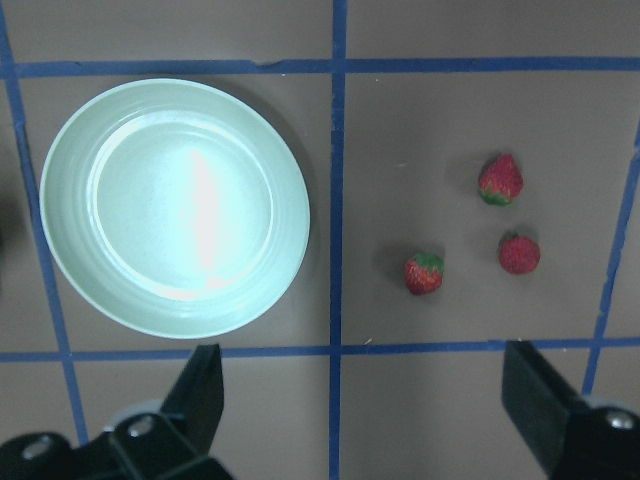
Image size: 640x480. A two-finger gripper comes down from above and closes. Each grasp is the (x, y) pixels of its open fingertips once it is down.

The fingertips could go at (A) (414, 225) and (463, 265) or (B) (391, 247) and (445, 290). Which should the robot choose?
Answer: B

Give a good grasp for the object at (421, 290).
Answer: [[395, 252], [443, 283]]

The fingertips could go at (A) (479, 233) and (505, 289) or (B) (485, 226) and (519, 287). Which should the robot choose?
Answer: B

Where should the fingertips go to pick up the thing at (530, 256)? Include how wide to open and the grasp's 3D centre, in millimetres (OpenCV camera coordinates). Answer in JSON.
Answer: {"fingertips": [[490, 273], [538, 227]], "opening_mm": 53, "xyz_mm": [153, 10, 385]}

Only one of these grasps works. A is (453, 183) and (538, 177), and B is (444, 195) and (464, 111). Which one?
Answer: A

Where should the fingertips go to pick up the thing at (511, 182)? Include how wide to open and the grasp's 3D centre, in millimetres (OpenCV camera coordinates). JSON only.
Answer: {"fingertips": [[474, 210], [520, 143]], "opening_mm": 60, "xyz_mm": [131, -47, 363]}

